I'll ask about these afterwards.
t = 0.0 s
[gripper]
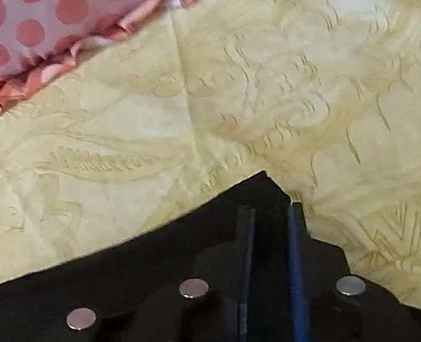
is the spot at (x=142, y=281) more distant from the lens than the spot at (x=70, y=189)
no
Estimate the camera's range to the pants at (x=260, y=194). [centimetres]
14.9
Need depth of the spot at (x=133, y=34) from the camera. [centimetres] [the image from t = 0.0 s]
26.7
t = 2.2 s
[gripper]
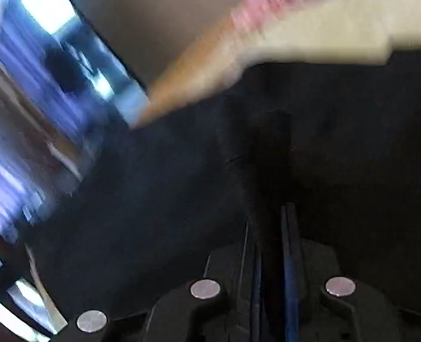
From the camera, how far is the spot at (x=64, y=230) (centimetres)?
38.6
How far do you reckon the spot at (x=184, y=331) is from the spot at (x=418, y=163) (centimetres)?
12.8
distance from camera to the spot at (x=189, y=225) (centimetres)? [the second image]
23.7
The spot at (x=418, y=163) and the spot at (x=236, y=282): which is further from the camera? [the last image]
spot at (x=418, y=163)
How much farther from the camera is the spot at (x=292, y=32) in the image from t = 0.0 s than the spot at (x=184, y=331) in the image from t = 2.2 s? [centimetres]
12.3
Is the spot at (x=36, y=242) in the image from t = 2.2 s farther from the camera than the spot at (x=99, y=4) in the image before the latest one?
yes
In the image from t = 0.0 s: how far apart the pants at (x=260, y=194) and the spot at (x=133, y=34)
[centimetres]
18.3
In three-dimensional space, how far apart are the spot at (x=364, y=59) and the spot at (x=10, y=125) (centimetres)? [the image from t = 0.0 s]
27.0
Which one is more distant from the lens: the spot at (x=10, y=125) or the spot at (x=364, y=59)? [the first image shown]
spot at (x=10, y=125)
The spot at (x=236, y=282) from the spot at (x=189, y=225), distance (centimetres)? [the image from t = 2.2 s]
14.9
